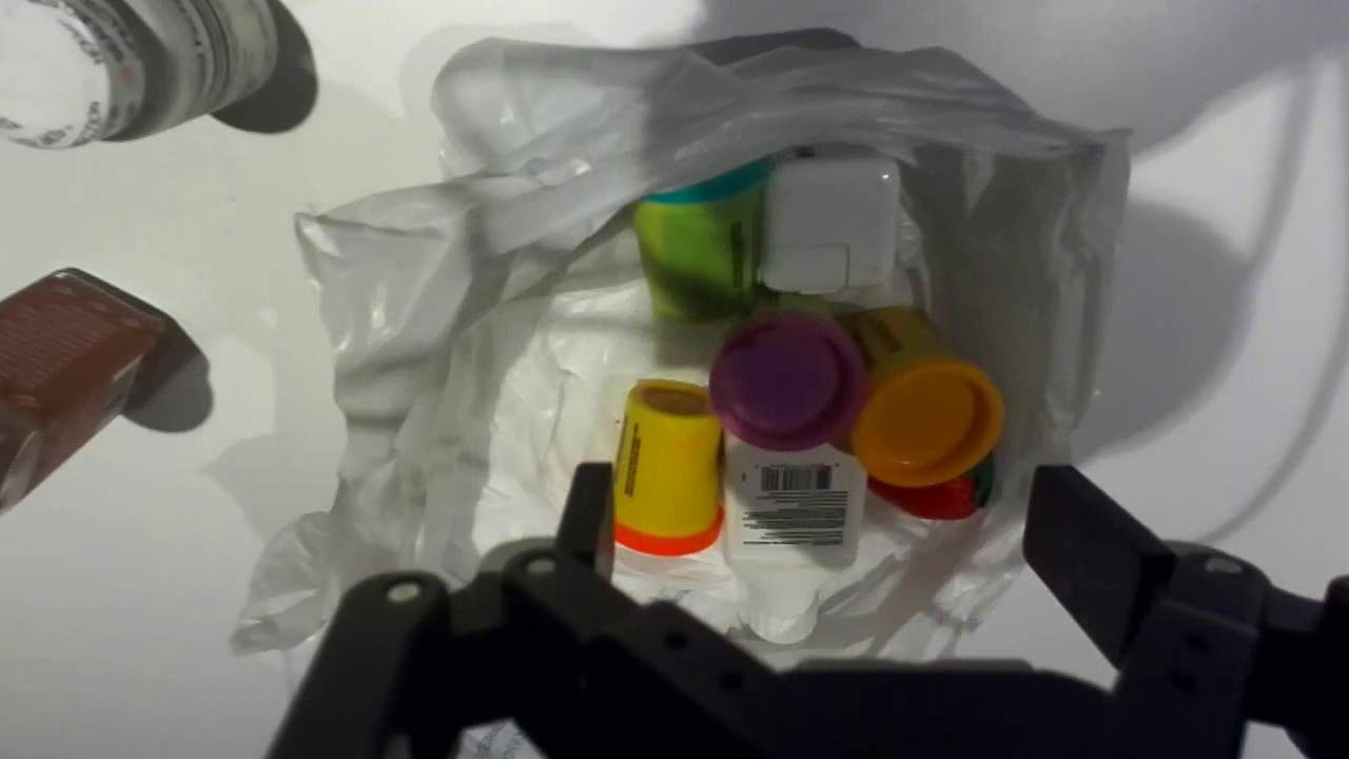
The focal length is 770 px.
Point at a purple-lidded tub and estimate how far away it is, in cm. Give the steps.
Position in the image: (789, 381)
Opposite edges: (711, 395), (864, 367)
Apparent size = sqrt((864 - 711)**2 + (395 - 367)**2) = 156 px
True size ~ 5.1 cm
Distance = focal length * true size / apparent size = 770 * 5.1 / 156 = 25.2 cm
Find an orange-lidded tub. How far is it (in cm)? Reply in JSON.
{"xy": [927, 421], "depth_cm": 26.0}
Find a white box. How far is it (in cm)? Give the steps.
Position in the image: (834, 222)
Opposite edges: (828, 297), (836, 161)
Apparent size = sqrt((836 - 828)**2 + (297 - 161)**2) = 136 px
True size ~ 4.5 cm
Distance = focal length * true size / apparent size = 770 * 4.5 / 136 = 25.5 cm
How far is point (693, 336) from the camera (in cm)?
29.8
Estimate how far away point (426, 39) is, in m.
0.249
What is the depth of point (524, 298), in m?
0.285
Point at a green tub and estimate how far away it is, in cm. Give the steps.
Position in the image: (699, 253)
Opposite edges: (643, 268), (764, 234)
Apparent size = sqrt((764 - 643)**2 + (268 - 234)**2) = 126 px
True size ~ 4.1 cm
Distance = focal length * true size / apparent size = 770 * 4.1 / 126 = 25.1 cm
